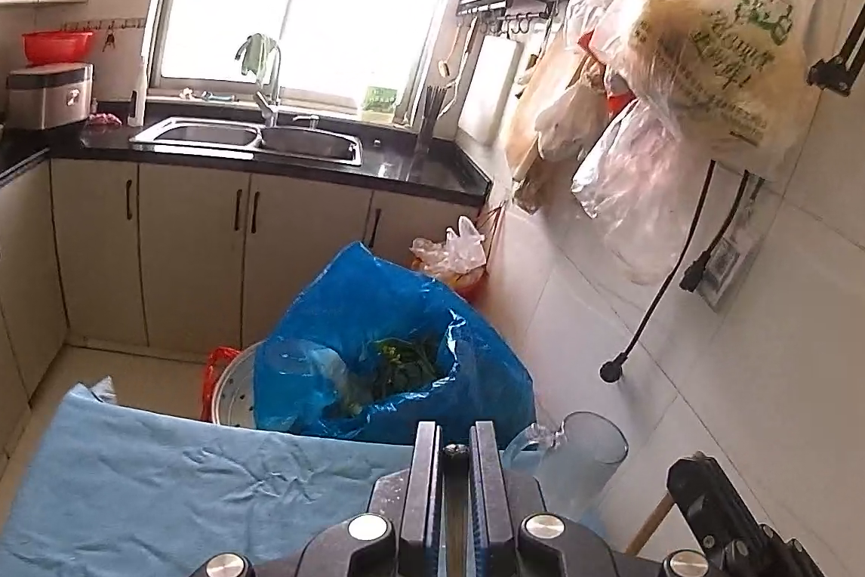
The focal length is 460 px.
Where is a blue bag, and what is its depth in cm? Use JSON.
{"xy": [340, 323], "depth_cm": 75.5}
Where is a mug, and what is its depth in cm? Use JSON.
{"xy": [580, 467], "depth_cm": 45.0}
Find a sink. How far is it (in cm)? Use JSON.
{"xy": [250, 136], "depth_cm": 137.1}
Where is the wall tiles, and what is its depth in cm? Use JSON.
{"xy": [838, 354], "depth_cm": 36.4}
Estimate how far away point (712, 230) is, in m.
0.55
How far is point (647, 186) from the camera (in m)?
0.60
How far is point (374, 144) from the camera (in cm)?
164.7
